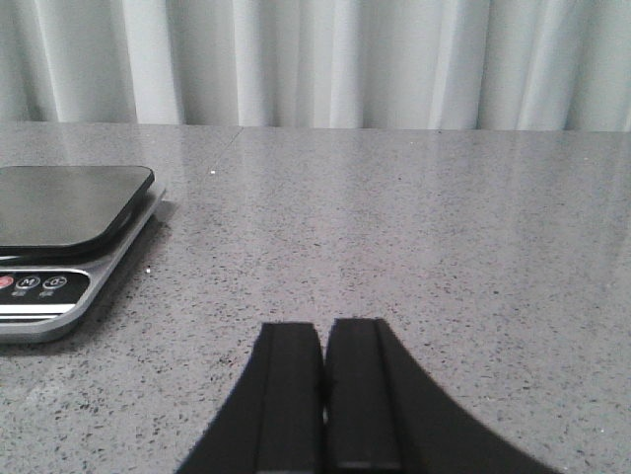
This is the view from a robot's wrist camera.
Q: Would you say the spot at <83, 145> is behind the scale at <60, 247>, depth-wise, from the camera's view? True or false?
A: true
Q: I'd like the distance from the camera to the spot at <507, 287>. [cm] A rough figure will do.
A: Around 31 centimeters.
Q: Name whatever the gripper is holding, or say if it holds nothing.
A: Nothing
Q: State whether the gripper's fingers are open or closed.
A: The gripper's fingers look closed, or very nearly so.
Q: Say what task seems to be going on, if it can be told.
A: Unclear; possibly weighing something
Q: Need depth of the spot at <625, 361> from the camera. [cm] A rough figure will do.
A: Looks like 25 centimeters.
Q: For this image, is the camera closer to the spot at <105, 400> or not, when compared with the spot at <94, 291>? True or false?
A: true
